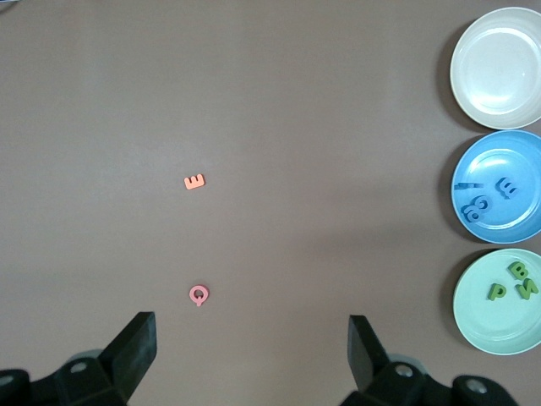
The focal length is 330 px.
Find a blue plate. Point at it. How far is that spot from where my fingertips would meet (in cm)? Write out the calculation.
Where the fingertips would meet: pixel (252, 330), depth ≈ 16.4 cm
Blue plate: pixel (496, 178), depth ≈ 58.1 cm
Forward = object depth − fingertip depth = 58.1 − 16.4 = 41.7 cm
Right of the fingertips ≈ 41.0 cm
Down from the fingertips ≈ -11.3 cm
Distance = √(forward² + right² + down²) = √(41.7² + 41.0² + (-11.3)²) = 59.6 cm
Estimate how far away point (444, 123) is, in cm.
57.6
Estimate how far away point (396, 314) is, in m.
0.609
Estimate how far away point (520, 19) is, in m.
0.543
